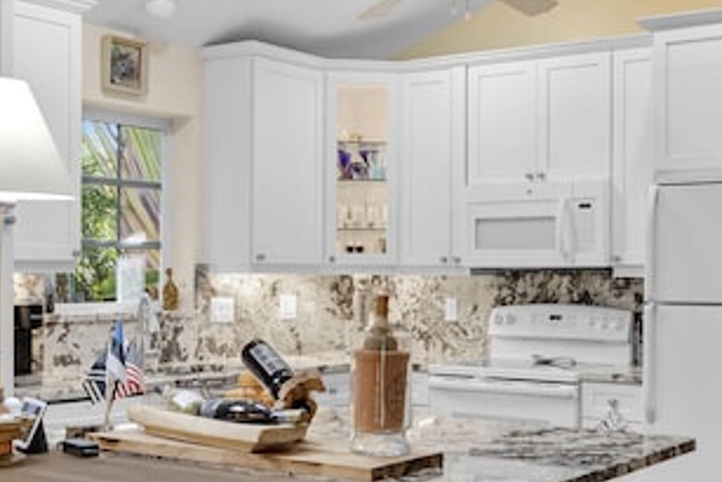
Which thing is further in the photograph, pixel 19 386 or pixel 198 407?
pixel 19 386

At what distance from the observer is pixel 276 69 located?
553cm

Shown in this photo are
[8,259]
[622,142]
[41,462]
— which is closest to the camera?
[41,462]

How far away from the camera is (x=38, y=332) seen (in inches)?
187

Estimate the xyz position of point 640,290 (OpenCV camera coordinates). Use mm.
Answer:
(1342, 237, 5373)

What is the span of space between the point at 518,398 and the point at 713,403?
3.09 feet

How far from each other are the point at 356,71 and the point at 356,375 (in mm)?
3755

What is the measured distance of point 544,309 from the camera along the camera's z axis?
18.1 feet

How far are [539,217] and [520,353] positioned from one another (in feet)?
2.29

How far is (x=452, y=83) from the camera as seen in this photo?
570cm

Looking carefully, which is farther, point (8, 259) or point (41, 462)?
point (8, 259)

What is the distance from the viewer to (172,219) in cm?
553

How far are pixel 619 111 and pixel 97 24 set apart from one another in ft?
7.83

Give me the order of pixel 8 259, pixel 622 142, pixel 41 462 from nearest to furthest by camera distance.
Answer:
1. pixel 41 462
2. pixel 8 259
3. pixel 622 142

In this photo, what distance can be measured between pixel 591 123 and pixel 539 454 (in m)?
3.15

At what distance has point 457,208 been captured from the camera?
5650 mm

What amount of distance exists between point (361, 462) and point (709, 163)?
2.92m

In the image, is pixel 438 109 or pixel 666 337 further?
pixel 438 109

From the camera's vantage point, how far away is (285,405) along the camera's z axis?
2.41 metres

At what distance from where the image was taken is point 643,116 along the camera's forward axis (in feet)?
16.8

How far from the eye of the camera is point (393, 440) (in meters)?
2.23

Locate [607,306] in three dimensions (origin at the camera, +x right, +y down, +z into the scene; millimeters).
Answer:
(1205, 322, 5469)

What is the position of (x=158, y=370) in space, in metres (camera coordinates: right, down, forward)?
(-0.90, 0.58, 5.00)
